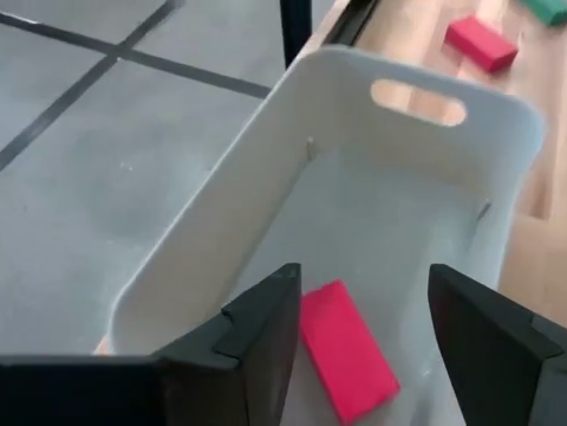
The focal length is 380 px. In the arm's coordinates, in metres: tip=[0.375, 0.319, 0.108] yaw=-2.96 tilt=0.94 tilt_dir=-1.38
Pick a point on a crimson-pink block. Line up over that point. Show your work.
Crimson-pink block: at (346, 350)
Spot straight below the gripper: (363, 355)
Error right in the picture ≈ -0.008 m
Error up in the picture ≈ 0.002 m
Picture right, in the arm's axes = (cos(yaw), sin(yaw)) = (cos(-2.96), sin(-2.96)) = (-0.984, -0.181)
Picture up, in the arm's axes = (-sin(yaw), cos(yaw)) = (0.181, -0.984)
Move = error right × picture right + error up × picture up = -0.008 × (-0.984, -0.181) + 0.002 × (0.181, -0.984) = (0.008, -0.001) m
Goal = tip + move = (0.375, 0.319) + (0.008, -0.001) = (0.383, 0.318) m
Distance to move = √(0.008² + (-0.001)²) = 0.008 m
Already lined up (within 0.02 m)? 0.008 < 0.02, so yes
